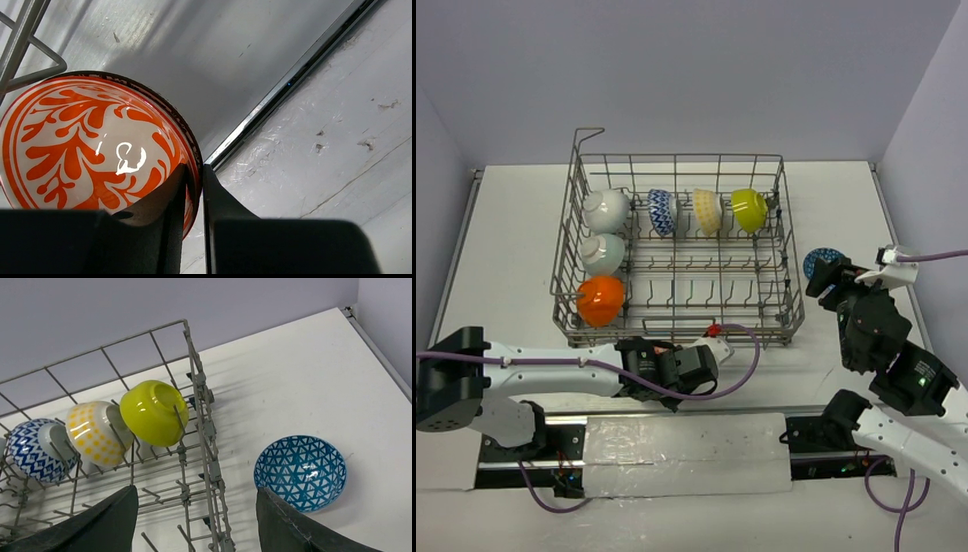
Q1. Is 58 cm more than the distance from the fingertips to the blue patterned bowl near (300, 472)? (Y/N)
A1. Y

